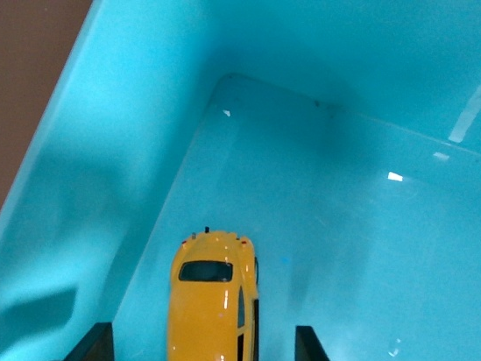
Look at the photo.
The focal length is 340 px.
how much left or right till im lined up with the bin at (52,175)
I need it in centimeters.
5.1 centimeters left.
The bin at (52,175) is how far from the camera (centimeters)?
About 11.8 centimeters.
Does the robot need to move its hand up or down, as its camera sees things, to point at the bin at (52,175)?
Up.
